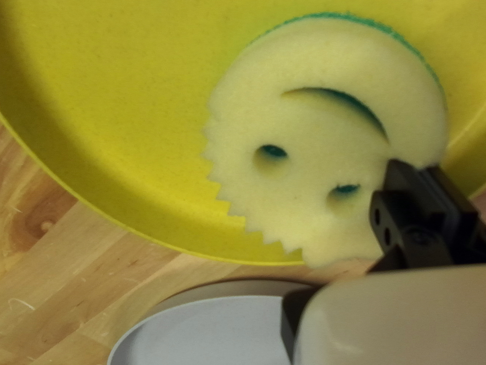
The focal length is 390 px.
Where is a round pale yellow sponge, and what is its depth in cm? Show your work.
Position in the image: (316, 131)
Endpoints: (260, 231), (383, 31)
Apparent size = √((383 − 260)² + (231 − 31)²) = 235 px
True size ≈ 9.4 cm
Depth = focal length × true size / apparent size = 390 × 9.4 / 235 = 15.6 cm
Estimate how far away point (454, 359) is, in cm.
6.2
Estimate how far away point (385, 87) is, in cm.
13.2
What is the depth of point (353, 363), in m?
0.064
